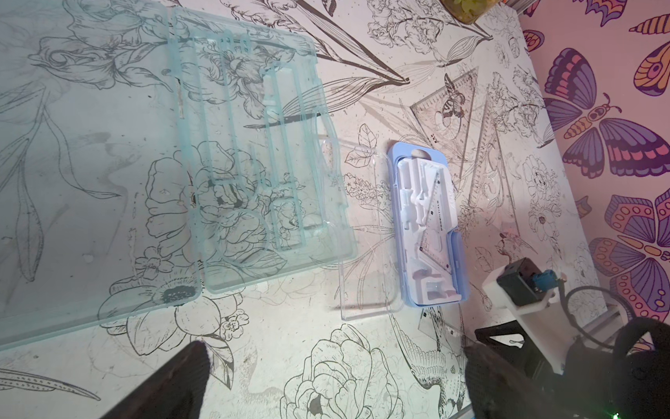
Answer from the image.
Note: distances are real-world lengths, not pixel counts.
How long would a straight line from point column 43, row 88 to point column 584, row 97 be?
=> 89.6 centimetres
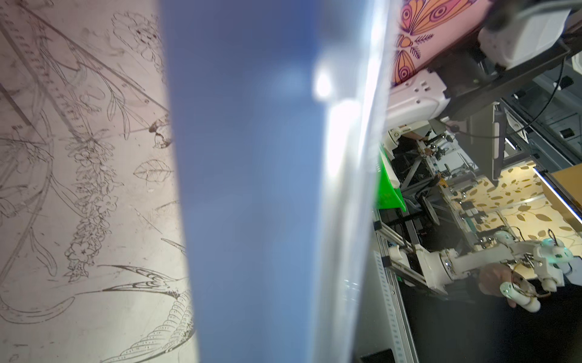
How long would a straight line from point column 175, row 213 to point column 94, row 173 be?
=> 9.9 centimetres
